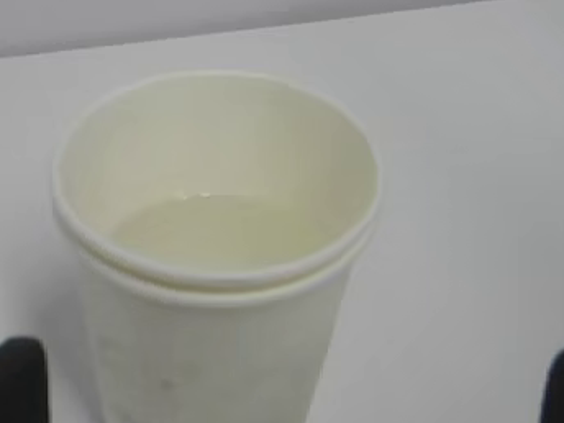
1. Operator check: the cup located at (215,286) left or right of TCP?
Left.
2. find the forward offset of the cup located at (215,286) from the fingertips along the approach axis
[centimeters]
Approximately 3 cm.
